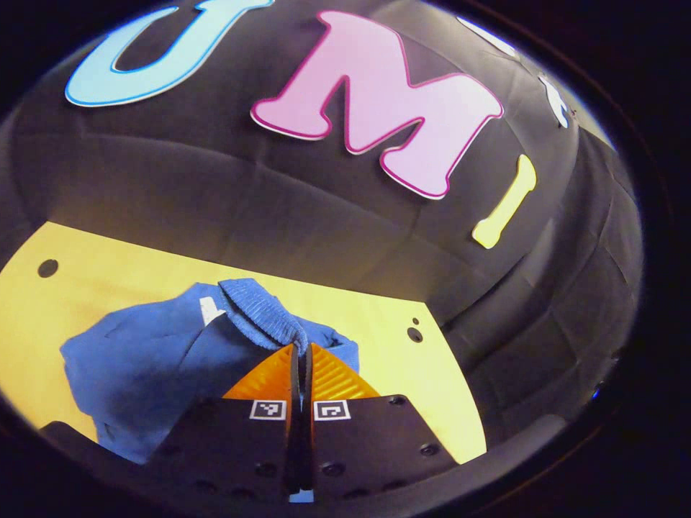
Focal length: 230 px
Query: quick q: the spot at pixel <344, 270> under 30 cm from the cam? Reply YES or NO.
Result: NO
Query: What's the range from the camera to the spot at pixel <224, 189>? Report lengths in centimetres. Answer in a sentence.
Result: The distance from the camera to the spot at pixel <224, 189> is 28.7 cm.
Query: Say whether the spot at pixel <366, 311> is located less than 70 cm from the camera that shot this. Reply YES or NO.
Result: YES
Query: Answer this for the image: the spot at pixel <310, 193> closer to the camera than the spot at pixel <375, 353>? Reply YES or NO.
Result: YES
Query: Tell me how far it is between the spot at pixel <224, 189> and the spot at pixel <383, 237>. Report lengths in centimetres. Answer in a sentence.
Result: A straight line from the spot at pixel <224, 189> to the spot at pixel <383, 237> would be 29.3 cm long.
